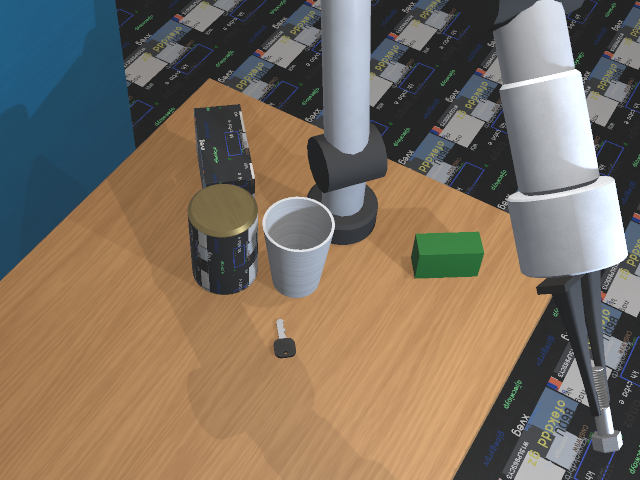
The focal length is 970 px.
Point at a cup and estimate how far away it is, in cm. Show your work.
Position in the image: (297, 233)
Edge pixels: (279, 291), (305, 198)
Size in the image = √((305 - 279)² + (291 - 198)²) = 97 px
True size ≈ 10.8 cm
Distance = focal length × true size / size in the image = 970 × 10.8 / 97 = 108.0 cm
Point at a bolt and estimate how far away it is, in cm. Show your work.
Position in the image: (604, 424)
Edge pixels: (594, 367), (608, 451)
Size in the image = √((608 - 594)² + (451 - 367)²) = 85 px
True size ≈ 6.1 cm
Distance = focal length × true size / size in the image = 970 × 6.1 / 85 = 69.6 cm
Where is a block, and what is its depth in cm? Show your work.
Position in the image: (447, 255)
Edge pixels: (411, 256), (483, 254)
Size in the image = √((483 - 411)² + (256 - 254)²) = 72 px
True size ≈ 8.1 cm
Distance = focal length × true size / size in the image = 970 × 8.1 / 72 = 109.1 cm
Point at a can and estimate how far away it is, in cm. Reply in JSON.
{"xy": [223, 238], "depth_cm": 99.5}
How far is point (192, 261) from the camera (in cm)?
106.4
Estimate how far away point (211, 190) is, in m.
1.028
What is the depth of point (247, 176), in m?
1.092
